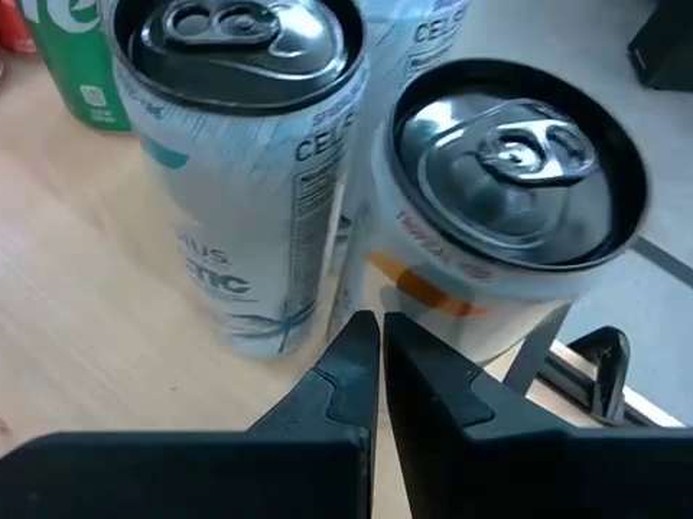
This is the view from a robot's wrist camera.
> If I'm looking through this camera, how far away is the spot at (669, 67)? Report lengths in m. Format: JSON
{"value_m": 1.795}
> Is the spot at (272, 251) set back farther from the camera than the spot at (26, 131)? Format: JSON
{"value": false}
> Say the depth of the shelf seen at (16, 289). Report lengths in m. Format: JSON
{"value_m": 0.222}
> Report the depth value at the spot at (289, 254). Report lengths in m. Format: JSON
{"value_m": 0.136}
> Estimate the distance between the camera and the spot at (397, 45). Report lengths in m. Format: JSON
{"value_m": 0.126}
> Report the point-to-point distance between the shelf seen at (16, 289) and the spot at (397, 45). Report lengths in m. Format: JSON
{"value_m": 0.210}
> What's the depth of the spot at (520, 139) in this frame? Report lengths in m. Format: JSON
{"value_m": 0.104}
